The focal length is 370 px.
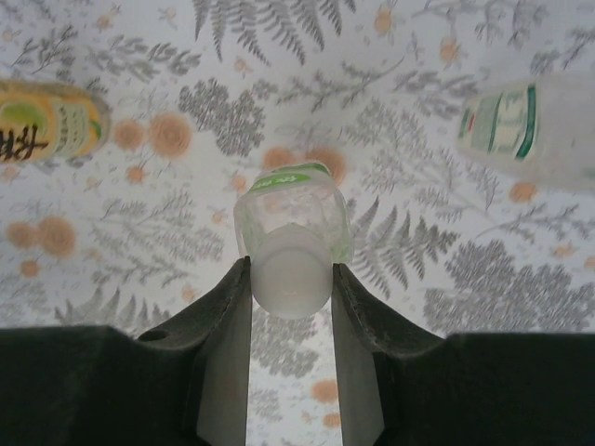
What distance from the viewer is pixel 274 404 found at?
407 millimetres

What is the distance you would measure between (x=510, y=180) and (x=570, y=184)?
0.141 m

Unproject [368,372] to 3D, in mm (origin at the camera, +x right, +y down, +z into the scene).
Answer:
(14, 30, 74)

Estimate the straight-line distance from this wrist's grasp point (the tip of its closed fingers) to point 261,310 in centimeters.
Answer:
24.3

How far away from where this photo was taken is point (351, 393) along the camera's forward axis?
3.84 inches

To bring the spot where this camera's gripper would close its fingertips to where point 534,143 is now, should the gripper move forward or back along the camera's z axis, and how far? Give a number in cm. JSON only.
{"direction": "forward", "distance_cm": 4.7}

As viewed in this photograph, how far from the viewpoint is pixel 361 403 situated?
0.271 ft

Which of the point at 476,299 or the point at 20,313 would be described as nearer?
the point at 476,299

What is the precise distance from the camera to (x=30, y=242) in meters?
0.392

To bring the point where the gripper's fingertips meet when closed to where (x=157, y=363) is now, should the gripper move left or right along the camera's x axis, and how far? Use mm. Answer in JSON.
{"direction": "left", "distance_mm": 16}

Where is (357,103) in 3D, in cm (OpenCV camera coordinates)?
(5.0, -10.2, 31.4)

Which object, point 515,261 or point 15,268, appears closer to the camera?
point 515,261

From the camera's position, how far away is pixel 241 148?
337 mm

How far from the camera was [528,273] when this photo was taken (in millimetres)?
334

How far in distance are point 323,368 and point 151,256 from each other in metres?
0.216

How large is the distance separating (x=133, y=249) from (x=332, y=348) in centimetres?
23.1

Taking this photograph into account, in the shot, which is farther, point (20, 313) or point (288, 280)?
point (20, 313)

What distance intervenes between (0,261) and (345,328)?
45.5 cm

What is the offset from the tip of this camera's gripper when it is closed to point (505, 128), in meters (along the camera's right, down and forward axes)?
(0.127, -0.076, 0.072)

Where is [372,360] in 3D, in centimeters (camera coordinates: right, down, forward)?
(1.4, 2.7, 7.0)

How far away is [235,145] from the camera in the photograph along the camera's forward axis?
13.26 inches

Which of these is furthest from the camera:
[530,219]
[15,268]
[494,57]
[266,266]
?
[15,268]

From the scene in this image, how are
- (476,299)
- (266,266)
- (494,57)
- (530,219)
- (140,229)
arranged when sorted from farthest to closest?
1. (140,229)
2. (476,299)
3. (530,219)
4. (494,57)
5. (266,266)

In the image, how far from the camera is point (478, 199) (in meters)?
0.323

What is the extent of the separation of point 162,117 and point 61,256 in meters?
0.194

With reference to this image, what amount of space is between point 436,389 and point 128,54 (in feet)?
1.218

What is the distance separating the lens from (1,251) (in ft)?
1.309
